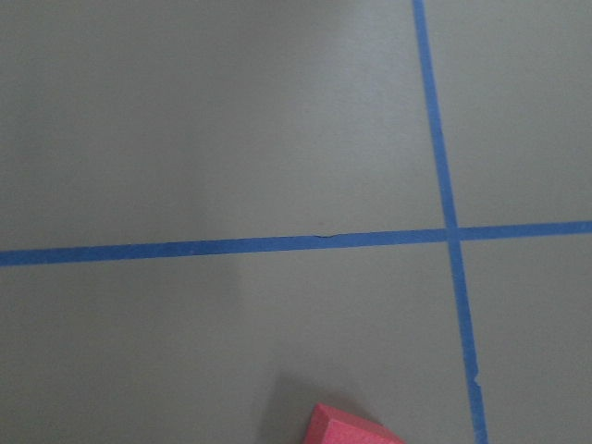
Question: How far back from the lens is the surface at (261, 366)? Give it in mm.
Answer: about 285mm

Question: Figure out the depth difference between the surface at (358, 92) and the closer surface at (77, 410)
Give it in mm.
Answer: about 70mm

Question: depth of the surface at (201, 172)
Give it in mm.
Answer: about 307mm

